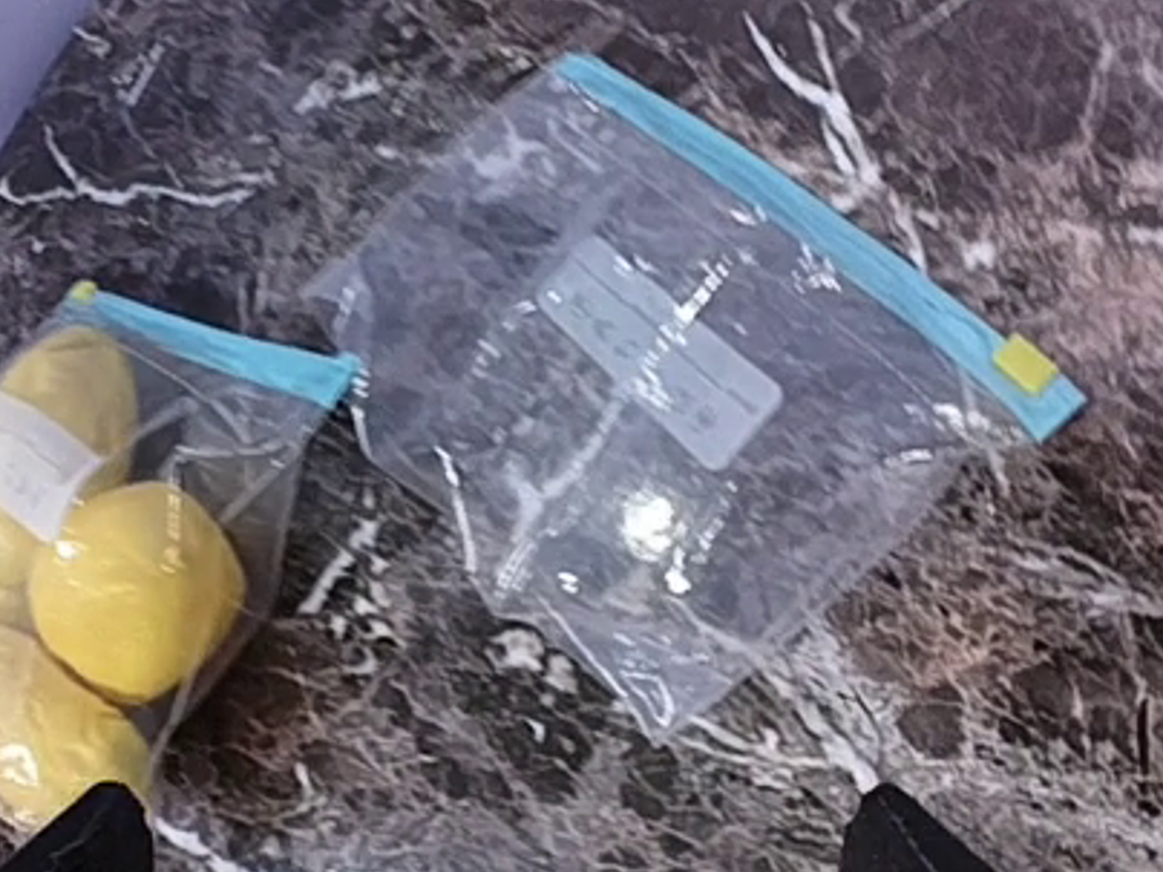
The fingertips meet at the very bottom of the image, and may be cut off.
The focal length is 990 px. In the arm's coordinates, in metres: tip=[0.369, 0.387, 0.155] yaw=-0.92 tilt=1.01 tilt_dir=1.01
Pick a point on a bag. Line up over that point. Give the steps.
Bag: pixel (677, 401)
Where the gripper would land: (807, 810)
Offset right in the image ~ -0.025 m
Offset up in the image ~ 0.109 m
Image right, in the arm's axes = (cos(yaw), sin(yaw)) = (cos(-0.92), sin(-0.92)) = (0.606, -0.796)
Image up, in the arm's axes = (-sin(yaw), cos(yaw)) = (0.796, 0.606)
Move = offset right * image right + offset up * image up = -0.025 * (0.606, -0.796) + 0.109 * (0.796, 0.606) = (0.072, 0.086) m
New position = tip + move = (0.369, 0.387) + (0.072, 0.086) = (0.441, 0.473) m
Length of the move = sqrt(0.072**2 + 0.086**2) = 0.112 m
Lined up before moving (within 0.02 m)? 0.112 >= 0.02, so no
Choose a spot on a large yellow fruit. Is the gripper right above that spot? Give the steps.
Large yellow fruit: pixel (139, 582)
Where the gripper would land: (807, 810)
Offset right in the image ~ -0.165 m
Offset up in the image ~ 0.064 m
Image right, in the arm's axes = (cos(yaw), sin(yaw)) = (cos(-0.92), sin(-0.92)) = (0.606, -0.796)
Image up, in the arm's axes = (-sin(yaw), cos(yaw)) = (0.796, 0.606)
Move = offset right * image right + offset up * image up = -0.165 * (0.606, -0.796) + 0.064 * (0.796, 0.606) = (-0.049, 0.170) m
New position = tip + move = (0.369, 0.387) + (-0.049, 0.170) = (0.320, 0.557) m
Length of the move = sqrt((-0.049)**2 + 0.170**2) = 0.177 m
Lined up (within 0.02 m)? 0.177 >= 0.02, so no
